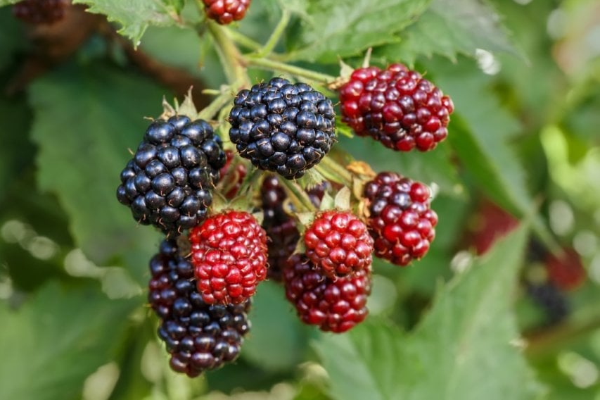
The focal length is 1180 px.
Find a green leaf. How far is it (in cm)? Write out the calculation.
Location: (93, 155)
Opposite edges: (79, 68), (104, 263)
Size in the image = √((104 − 79)² + (263 − 68)²) = 197 px
Physical size ≈ 4.9 cm
Distance from the camera = focal length × physical size ÷ size in the image = 1180 × 4.9 ÷ 197 = 29.4 cm
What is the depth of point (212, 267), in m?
0.217
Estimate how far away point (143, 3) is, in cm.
22.9
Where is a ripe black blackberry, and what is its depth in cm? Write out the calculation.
Location: (193, 317)
Opposite edges: (155, 255), (221, 365)
Size in the image = √((221 − 155)² + (365 − 255)²) = 128 px
Physical size ≈ 2.5 cm
Distance from the camera = focal length × physical size ÷ size in the image = 1180 × 2.5 ÷ 128 = 23.0 cm
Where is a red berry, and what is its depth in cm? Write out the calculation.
Location: (396, 108)
Opposite edges: (340, 89), (447, 125)
Size in the image = √((447 − 340)² + (125 − 89)²) = 113 px
Physical size ≈ 2.2 cm
Distance from the camera = focal length × physical size ÷ size in the image = 1180 × 2.2 ÷ 113 = 23.0 cm
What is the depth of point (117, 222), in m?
0.286
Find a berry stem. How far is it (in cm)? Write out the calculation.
Location: (288, 69)
Opposite edges: (243, 58), (333, 80)
Size in the image = √((333 − 243)² + (80 − 58)²) = 93 px
Physical size ≈ 1.9 cm
Distance from the camera = focal length × physical size ÷ size in the image = 1180 × 1.9 ÷ 93 = 24.1 cm
